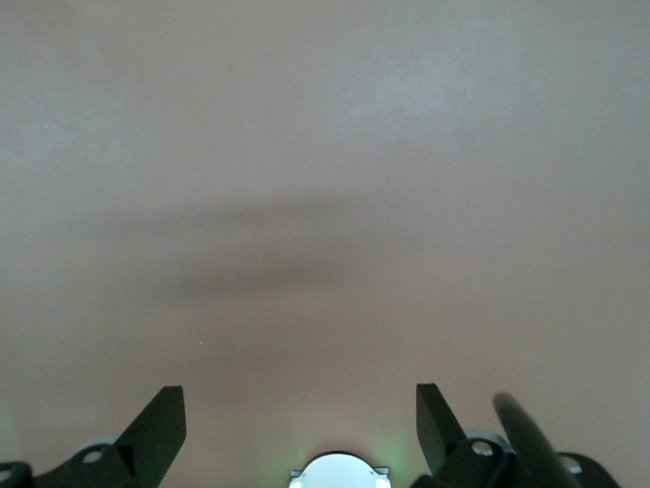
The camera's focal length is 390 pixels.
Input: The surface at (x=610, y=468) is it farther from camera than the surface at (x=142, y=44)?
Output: Yes.
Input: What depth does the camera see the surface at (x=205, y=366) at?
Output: Around 697 millimetres.
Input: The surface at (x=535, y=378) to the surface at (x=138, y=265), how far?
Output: Around 696 millimetres.
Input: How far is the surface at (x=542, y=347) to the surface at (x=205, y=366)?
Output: Around 577 millimetres.
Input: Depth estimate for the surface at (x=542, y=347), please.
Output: Around 645 millimetres.
